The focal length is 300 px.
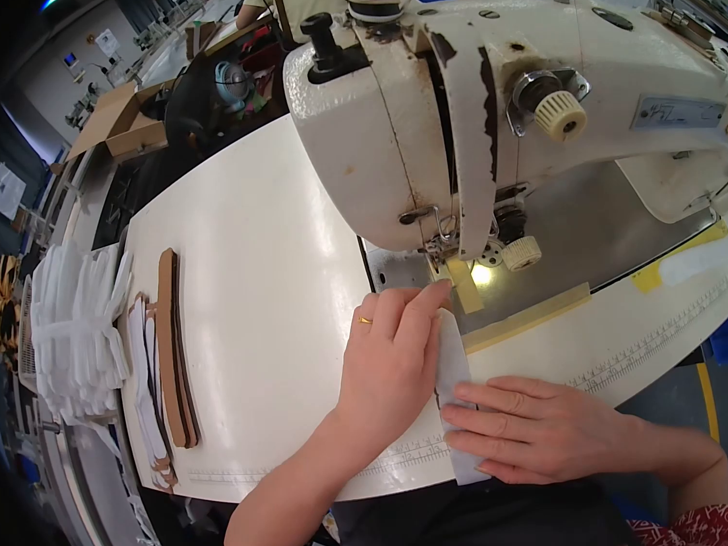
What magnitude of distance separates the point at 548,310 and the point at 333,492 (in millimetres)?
254

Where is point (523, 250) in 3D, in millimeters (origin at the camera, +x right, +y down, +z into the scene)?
(76, -11, 129)

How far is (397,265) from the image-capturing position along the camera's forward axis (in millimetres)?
290

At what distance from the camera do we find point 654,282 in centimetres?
19.7

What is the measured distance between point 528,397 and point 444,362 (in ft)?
0.263

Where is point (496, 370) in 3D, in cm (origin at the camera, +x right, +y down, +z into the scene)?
(11.2, 8.6, 23.0)

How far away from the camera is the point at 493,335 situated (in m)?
0.241

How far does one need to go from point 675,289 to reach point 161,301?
2.182 ft

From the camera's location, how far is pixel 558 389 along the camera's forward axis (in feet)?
0.615

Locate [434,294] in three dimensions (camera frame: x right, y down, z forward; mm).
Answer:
(52, 16, 214)

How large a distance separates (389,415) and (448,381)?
7.2 cm

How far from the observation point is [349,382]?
0.716ft

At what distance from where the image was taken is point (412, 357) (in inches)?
7.59

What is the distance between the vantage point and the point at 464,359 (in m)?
0.241

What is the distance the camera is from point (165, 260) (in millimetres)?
397

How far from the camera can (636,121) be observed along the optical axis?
0.077 meters
